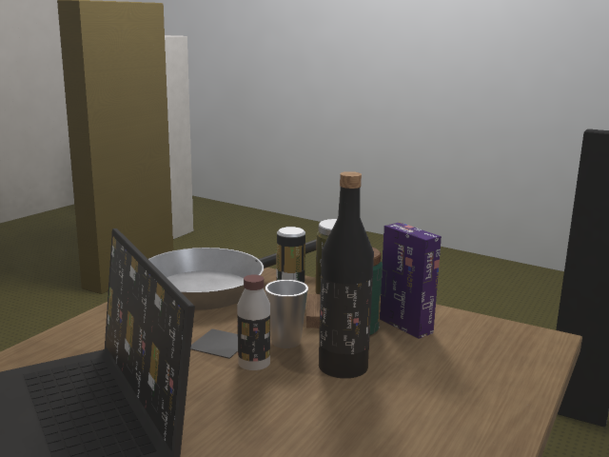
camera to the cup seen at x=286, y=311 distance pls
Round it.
107 cm
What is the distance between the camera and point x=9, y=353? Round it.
107 cm
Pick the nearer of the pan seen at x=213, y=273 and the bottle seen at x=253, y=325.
the bottle
